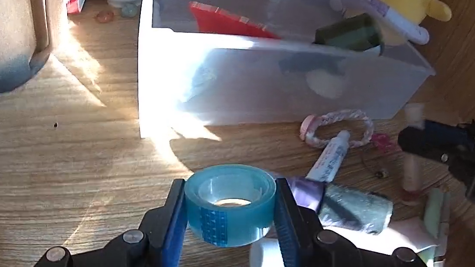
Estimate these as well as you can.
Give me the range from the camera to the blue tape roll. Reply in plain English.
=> Along the camera's viewing axis, the blue tape roll is 94 mm out.
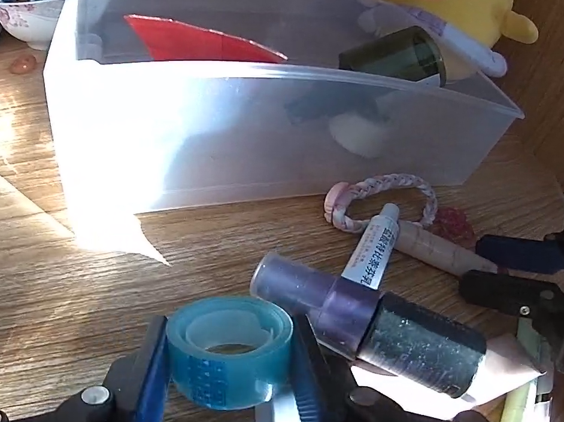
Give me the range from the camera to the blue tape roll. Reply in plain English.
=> Along the camera's viewing axis, the blue tape roll is 94 mm out.
